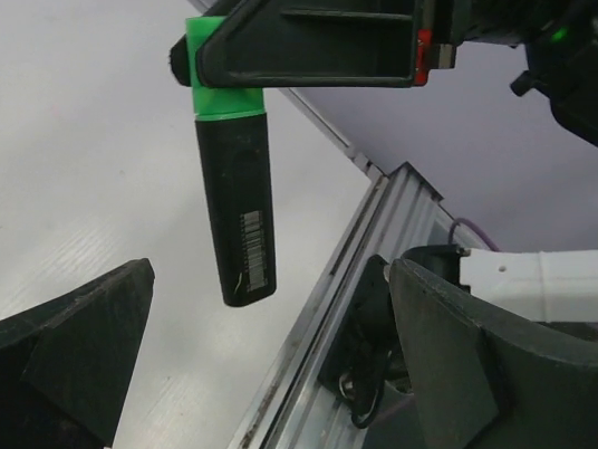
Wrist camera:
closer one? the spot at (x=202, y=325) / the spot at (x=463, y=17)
The spot at (x=463, y=17)
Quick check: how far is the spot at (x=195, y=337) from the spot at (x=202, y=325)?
0.5 inches
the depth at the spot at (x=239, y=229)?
6.4 inches
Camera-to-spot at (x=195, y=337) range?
15.9 inches
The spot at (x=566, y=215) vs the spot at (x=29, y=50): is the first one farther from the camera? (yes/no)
Yes
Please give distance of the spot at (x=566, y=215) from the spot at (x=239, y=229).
26.4 inches
